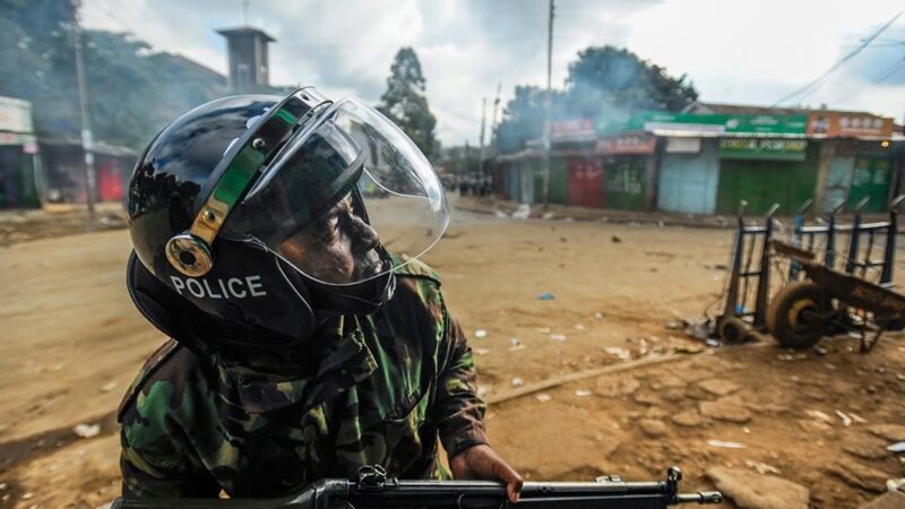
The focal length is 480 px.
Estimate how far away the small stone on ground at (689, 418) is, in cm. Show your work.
Opposite edges: (670, 418), (704, 418)
True size: about 22.2 cm
Apparent size = 704 - 670 = 34 px
Depth = focal length * true size / apparent size = 480 * 22.2 / 34 = 313.4 cm
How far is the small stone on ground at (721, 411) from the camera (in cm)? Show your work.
Opposite edges: (698, 406), (752, 414)
True size: about 36.4 cm
Apparent size = sqrt((752 - 698)^2 + (414 - 406)^2) = 55 px
Depth = focal length * true size / apparent size = 480 * 36.4 / 55 = 317.7 cm
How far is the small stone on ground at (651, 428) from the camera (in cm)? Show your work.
Opposite edges: (638, 425), (667, 429)
True size: about 18.8 cm
Apparent size = sqrt((667 - 638)^2 + (429 - 425)^2) = 29 px
Depth = focal length * true size / apparent size = 480 * 18.8 / 29 = 311.2 cm
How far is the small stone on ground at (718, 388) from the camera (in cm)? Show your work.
Opposite edges: (697, 385), (738, 389)
True size: about 30.1 cm
Apparent size = sqrt((738 - 697)^2 + (389 - 385)^2) = 41 px
Depth = focal length * true size / apparent size = 480 * 30.1 / 41 = 352.4 cm
